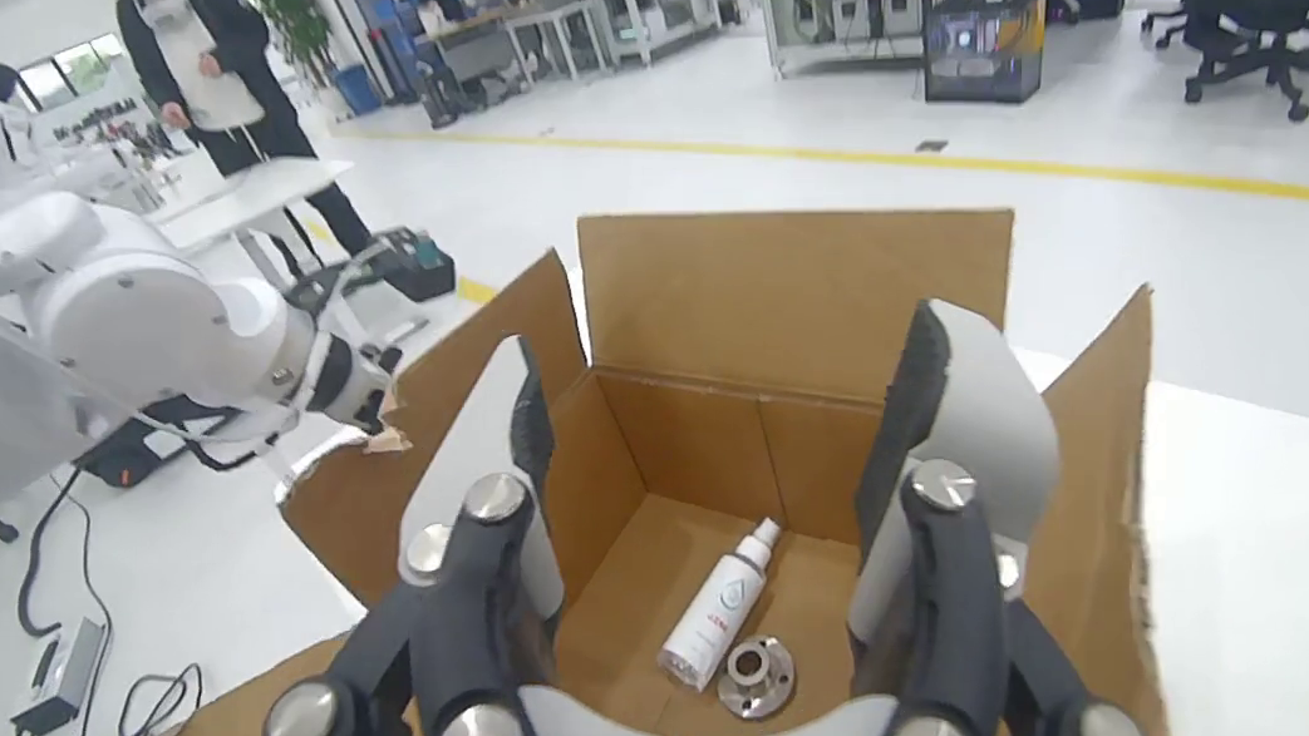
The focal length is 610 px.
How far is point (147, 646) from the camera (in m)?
1.35
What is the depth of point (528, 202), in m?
3.08
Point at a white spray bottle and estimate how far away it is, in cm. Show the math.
Pixel: (719, 604)
Opposite edges: (677, 677), (777, 524)
Span in pixels = √((777 − 677)² + (677 − 524)²) = 183 px
Real span ≈ 13.7 cm
Depth = focal length × real span ÷ span in pixels = 610 × 13.7 ÷ 183 = 45.7 cm
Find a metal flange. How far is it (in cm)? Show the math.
Pixel: (752, 677)
Opposite edges: (727, 709), (787, 649)
Span in pixels = √((787 − 727)² + (709 − 649)²) = 85 px
Real span ≈ 5.5 cm
Depth = focal length × real span ÷ span in pixels = 610 × 5.5 ÷ 85 = 39.5 cm
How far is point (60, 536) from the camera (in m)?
1.74
